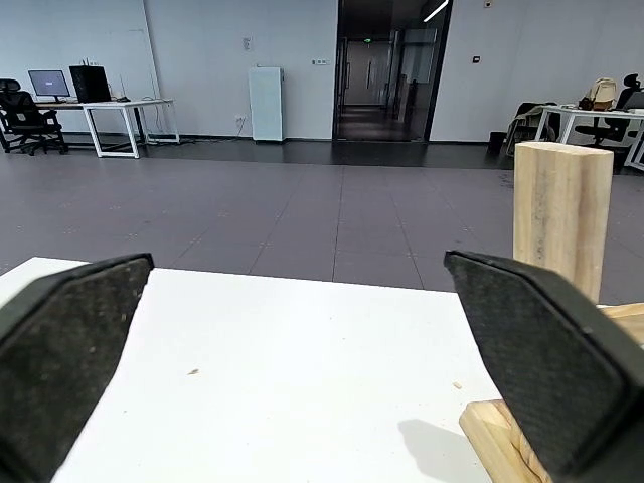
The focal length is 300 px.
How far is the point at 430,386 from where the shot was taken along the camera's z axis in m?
0.30

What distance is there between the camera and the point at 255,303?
15.92 inches

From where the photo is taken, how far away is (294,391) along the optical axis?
29.2 cm

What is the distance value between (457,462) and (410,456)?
36mm

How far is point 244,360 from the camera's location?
324mm

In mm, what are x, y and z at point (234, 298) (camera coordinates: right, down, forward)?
(-113, 61, 412)

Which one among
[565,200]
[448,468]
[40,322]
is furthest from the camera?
[448,468]

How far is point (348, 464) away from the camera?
236 mm

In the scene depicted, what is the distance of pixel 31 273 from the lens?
45.8 centimetres

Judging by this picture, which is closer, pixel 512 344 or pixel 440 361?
pixel 512 344

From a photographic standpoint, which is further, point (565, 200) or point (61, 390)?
point (565, 200)

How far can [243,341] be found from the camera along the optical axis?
348mm

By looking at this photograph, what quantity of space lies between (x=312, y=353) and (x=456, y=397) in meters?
0.15

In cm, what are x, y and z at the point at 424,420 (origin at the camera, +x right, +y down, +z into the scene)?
(9.3, 14.6, 26.7)

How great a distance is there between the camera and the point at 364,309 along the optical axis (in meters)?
0.40

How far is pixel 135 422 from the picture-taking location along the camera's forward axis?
10.37 inches

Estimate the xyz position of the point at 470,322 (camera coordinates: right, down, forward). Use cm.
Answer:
(4.4, 2.0, 8.7)

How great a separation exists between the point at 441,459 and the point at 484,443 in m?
0.04

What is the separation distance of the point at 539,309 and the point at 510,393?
0.079 ft

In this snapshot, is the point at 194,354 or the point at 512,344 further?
the point at 194,354

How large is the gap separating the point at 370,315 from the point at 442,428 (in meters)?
0.15

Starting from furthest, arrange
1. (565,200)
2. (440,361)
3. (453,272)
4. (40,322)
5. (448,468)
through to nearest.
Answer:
(440,361) → (448,468) → (565,200) → (453,272) → (40,322)

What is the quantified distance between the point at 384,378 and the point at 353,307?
110 millimetres
